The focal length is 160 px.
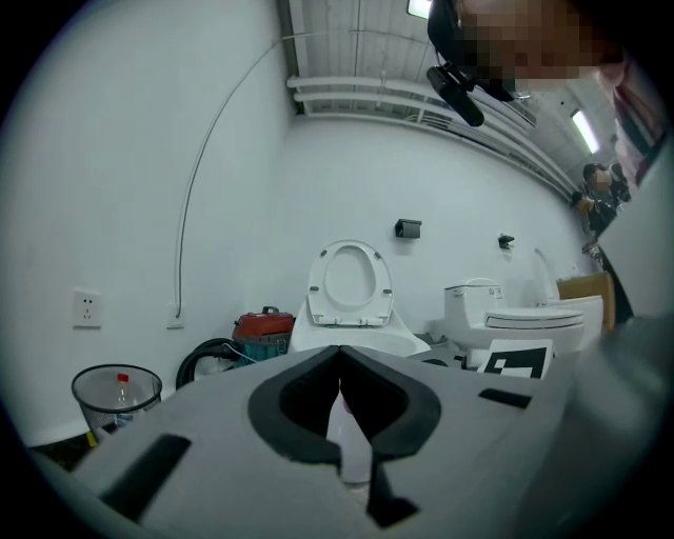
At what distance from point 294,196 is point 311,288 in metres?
0.915

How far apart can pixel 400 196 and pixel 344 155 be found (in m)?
0.663

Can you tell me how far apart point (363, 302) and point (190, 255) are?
75.5 cm

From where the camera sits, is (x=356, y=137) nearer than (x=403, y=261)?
No

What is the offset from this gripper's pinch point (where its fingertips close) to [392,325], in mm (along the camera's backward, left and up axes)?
(-496, -214, -186)

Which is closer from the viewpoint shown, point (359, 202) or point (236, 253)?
point (236, 253)

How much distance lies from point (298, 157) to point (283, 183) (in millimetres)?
344

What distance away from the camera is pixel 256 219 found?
1.058 metres

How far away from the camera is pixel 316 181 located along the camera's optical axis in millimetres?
1256

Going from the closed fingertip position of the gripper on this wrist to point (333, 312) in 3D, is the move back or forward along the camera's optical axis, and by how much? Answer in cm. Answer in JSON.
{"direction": "forward", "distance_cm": 52.6}

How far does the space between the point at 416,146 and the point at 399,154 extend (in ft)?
0.965

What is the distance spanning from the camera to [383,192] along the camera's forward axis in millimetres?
1232

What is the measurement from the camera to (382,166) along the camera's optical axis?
4.246 ft

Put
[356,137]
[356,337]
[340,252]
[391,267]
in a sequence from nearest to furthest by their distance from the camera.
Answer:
1. [356,337]
2. [340,252]
3. [391,267]
4. [356,137]

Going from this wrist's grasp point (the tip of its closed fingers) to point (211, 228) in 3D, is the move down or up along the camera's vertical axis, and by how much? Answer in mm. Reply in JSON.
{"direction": "up", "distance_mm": 235}

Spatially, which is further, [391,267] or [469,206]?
[469,206]

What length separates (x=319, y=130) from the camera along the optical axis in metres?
1.430

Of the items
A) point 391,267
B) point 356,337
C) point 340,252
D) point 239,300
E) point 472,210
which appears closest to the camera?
point 356,337

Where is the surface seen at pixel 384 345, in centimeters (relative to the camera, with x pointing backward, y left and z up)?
(-52.5, -17.0, -28.4)

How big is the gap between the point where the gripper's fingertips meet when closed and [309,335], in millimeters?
494

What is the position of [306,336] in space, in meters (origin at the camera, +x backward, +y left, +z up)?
(-0.535, 0.109, -0.248)

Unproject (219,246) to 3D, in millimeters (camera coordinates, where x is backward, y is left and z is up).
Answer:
(-703, 604, 104)

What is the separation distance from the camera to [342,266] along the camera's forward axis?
0.761m

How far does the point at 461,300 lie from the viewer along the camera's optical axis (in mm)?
719

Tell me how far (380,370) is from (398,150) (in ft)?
6.207

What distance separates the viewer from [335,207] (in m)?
1.202

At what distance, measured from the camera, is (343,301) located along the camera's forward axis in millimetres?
662
